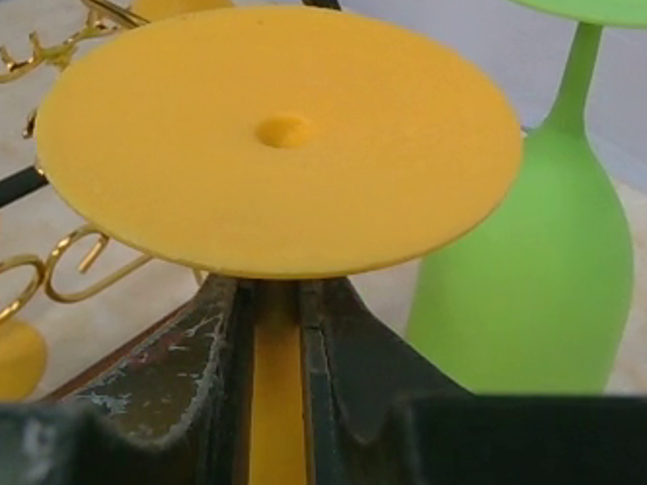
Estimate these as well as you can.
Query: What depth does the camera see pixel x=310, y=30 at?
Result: 14.2 cm
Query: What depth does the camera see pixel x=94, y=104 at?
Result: 11.8 cm
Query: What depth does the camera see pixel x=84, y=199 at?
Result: 10.1 cm
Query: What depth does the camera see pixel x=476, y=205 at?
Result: 10.6 cm
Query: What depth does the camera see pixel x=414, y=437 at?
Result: 4.0 cm
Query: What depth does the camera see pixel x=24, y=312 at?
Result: 45.8 cm
